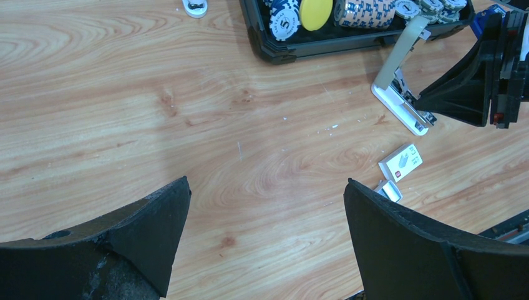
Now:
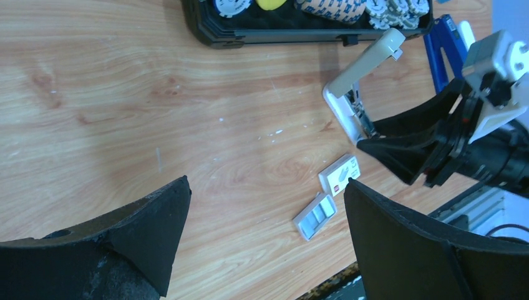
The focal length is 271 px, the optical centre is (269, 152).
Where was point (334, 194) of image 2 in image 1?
[396, 179]
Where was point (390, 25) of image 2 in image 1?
[428, 23]
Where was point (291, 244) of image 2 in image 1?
hidden
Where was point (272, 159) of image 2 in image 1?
[332, 149]
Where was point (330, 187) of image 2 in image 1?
[392, 174]
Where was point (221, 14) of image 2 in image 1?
[277, 39]
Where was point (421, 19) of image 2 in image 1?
[461, 12]
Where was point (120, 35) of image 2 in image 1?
[210, 65]
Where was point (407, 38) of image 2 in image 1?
[450, 32]
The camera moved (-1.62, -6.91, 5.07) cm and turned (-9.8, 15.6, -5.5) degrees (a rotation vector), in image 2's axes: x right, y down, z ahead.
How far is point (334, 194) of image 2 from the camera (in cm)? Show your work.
Same point in image 1: (396, 179)
Lens distortion: small
With the camera's turn undone = (396, 179) rotated by (9.8, -15.6, 5.5) degrees = (313, 140)
Parallax in y = 140 - 194 = -54 px
Pixels from centre = 140 - 152 = -12 px
Depth = (focal length * move down - pixels from centre * move ahead) / parallax = (271 * (-6.91) - (-12) * 5.07) / (-54) = (-1872.61 - (-60.84)) / (-54) = -1811.77 / (-54) = 33.6 cm
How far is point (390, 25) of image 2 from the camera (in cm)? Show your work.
Same point in image 1: (428, 23)
Lens distortion: small
With the camera's turn undone = (428, 23) rotated by (9.8, -15.6, 5.5) degrees = (363, -6)
Parallax in y = -6 - 25 = -31 px
Pixels from centre = -6 - 152 = -158 px
Depth = (focal length * move down - pixels from centre * move ahead) / parallax = (271 * (-6.91) - (-158) * 5.07) / (-31) = (-1872.61 - (-801.06)) / (-31) = -1071.55 / (-31) = 34.6 cm
